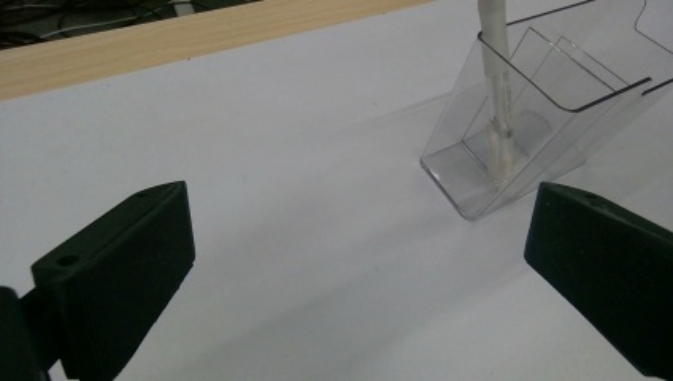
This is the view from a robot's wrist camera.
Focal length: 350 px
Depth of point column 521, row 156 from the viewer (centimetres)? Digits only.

17.6

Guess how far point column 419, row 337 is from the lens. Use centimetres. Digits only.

18.9

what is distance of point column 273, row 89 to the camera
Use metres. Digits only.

0.281

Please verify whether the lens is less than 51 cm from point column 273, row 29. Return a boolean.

True

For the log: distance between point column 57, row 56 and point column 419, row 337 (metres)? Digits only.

0.376

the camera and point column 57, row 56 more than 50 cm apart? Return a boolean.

False

